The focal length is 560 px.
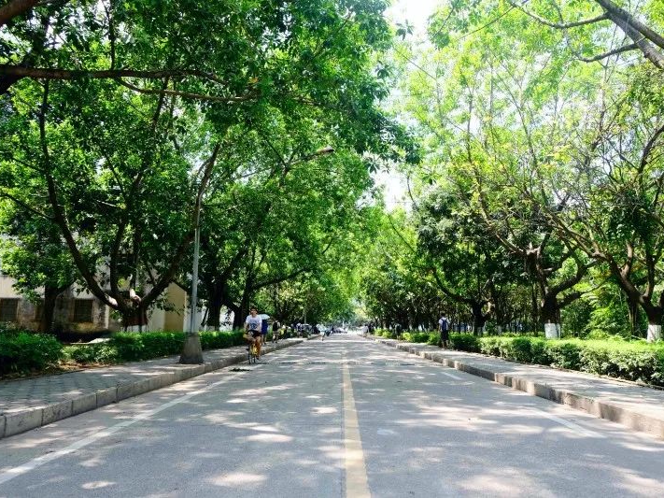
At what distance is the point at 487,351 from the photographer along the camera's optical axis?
2344cm

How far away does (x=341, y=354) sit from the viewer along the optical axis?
26029 millimetres

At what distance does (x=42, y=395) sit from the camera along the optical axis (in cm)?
842

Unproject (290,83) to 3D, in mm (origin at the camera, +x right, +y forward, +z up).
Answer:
(-753, 10384, 3041)

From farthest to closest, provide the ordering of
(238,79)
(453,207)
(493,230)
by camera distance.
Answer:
(453,207) > (493,230) > (238,79)

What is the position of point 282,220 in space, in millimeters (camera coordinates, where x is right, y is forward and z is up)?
(-1947, 22281, 1105)

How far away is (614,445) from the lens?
6108mm

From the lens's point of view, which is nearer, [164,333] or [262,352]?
[164,333]

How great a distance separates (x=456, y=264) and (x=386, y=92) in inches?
623

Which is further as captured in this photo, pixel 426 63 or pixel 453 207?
pixel 453 207

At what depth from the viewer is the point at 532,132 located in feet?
55.2

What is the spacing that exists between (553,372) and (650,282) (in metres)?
3.84

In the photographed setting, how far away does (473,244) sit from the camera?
2412 cm

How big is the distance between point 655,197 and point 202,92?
11.4 m

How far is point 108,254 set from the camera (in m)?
21.1

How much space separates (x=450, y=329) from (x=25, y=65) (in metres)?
54.1

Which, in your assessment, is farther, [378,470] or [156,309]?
[156,309]

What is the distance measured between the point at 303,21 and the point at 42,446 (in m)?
7.63

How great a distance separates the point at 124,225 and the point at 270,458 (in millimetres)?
13865

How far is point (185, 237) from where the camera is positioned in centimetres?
1891

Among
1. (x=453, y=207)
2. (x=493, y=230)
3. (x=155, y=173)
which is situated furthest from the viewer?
(x=453, y=207)

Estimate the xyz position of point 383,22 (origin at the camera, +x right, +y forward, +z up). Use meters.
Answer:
(0.91, 9.89, 3.98)

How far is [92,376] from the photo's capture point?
11592mm
